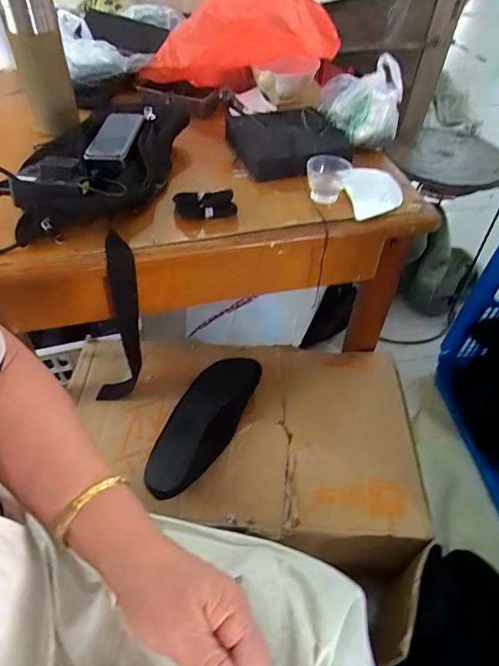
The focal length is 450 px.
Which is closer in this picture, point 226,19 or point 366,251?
point 366,251

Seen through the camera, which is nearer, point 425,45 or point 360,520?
point 360,520

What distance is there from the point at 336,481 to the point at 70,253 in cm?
45.7

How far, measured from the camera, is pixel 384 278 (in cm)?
66.9

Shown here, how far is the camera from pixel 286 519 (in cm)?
60.8

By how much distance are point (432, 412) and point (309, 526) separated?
1.919ft

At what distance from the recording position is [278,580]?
0.395 meters

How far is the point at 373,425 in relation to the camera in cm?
66.8

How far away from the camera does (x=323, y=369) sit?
2.460ft

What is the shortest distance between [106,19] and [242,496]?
877mm

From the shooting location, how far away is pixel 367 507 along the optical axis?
0.605m

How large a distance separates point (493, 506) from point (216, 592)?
2.873 ft

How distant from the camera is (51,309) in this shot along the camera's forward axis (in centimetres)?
55.5

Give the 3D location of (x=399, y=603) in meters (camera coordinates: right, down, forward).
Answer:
(0.187, 0.337, 0.559)

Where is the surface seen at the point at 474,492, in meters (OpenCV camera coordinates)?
(0.488, 0.344, 0.970)

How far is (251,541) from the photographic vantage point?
452mm

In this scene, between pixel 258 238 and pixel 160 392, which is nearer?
pixel 258 238

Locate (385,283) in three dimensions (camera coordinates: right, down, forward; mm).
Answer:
(207, -75, 681)

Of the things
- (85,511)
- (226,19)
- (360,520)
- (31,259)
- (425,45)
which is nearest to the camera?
(85,511)

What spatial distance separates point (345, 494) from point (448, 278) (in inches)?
33.39

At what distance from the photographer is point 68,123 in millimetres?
660

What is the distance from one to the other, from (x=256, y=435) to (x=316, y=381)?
0.470ft

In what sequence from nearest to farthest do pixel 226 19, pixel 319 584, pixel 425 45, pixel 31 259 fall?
1. pixel 319 584
2. pixel 31 259
3. pixel 226 19
4. pixel 425 45
